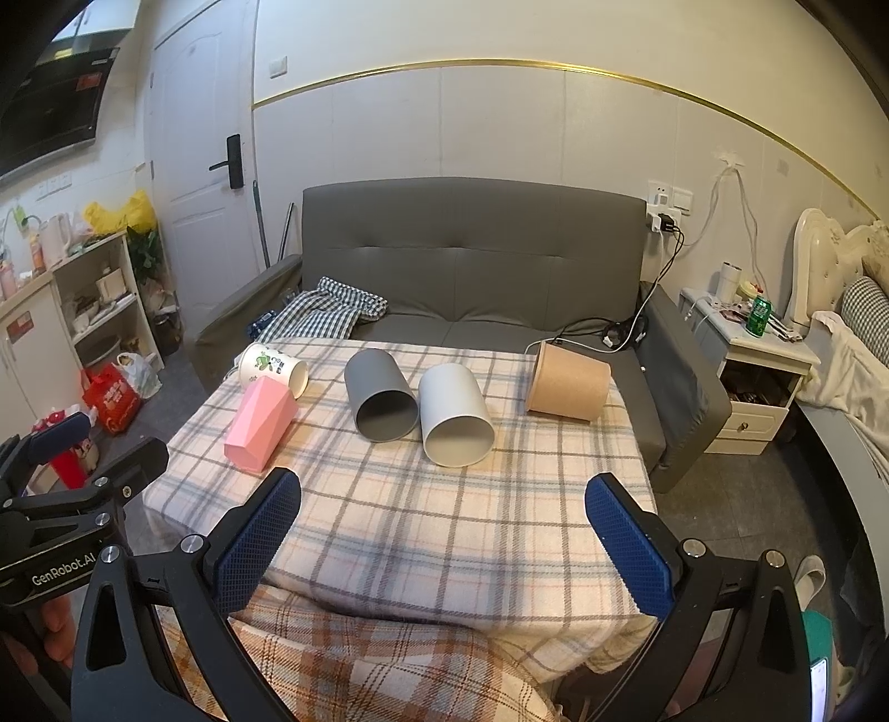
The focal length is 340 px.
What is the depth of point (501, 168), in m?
0.917
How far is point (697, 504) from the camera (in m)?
0.757
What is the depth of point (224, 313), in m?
0.846
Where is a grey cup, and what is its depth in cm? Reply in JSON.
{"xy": [365, 384], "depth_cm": 34.6}
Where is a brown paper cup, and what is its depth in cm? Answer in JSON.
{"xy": [569, 384], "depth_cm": 35.2}
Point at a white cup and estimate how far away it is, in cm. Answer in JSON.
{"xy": [260, 359], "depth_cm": 39.6}
